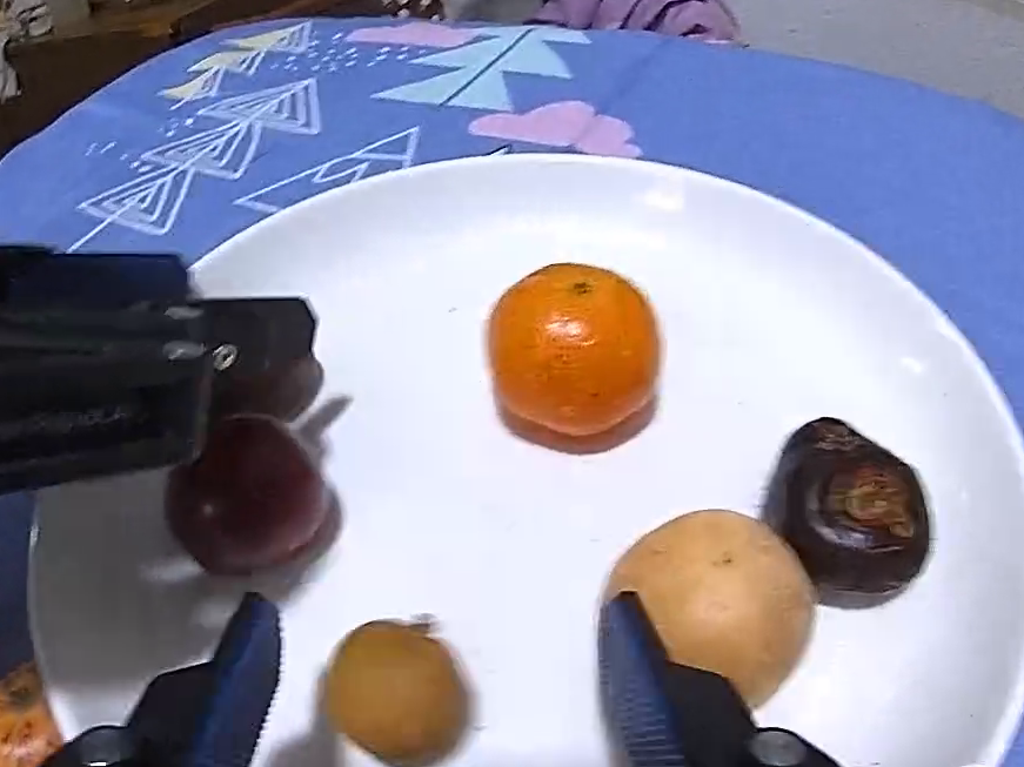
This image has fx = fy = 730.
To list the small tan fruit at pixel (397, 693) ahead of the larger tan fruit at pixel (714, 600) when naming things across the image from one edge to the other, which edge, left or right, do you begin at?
left
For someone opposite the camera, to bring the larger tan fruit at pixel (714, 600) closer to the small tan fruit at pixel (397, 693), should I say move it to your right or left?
right
